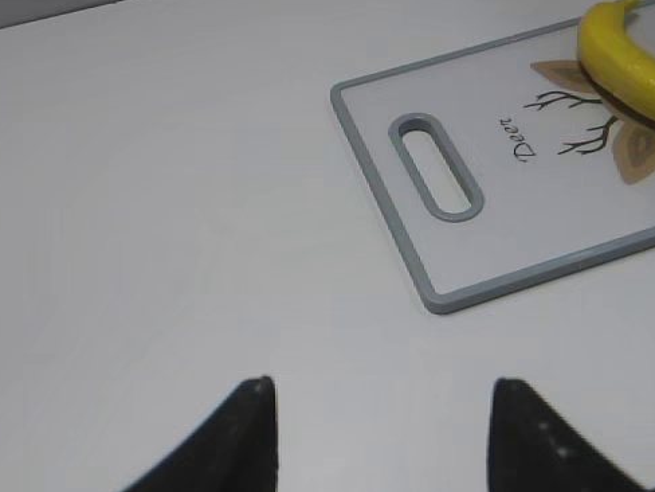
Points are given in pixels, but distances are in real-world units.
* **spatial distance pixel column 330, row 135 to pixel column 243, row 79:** 0.100 metres
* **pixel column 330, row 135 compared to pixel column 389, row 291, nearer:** pixel column 389, row 291
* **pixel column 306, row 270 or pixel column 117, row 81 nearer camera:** pixel column 306, row 270
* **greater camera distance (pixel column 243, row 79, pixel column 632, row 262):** pixel column 243, row 79
